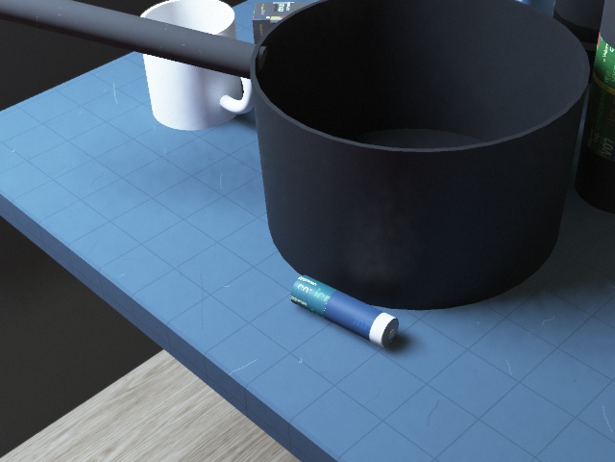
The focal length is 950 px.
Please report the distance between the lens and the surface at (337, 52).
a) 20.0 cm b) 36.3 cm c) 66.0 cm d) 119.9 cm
c
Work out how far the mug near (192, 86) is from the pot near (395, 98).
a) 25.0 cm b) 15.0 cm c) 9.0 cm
b
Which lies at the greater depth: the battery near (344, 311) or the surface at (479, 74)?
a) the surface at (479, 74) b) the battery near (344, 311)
a
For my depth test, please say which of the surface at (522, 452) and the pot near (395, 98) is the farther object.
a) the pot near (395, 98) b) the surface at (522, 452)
a
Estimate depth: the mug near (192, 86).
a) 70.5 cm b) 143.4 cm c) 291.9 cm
a
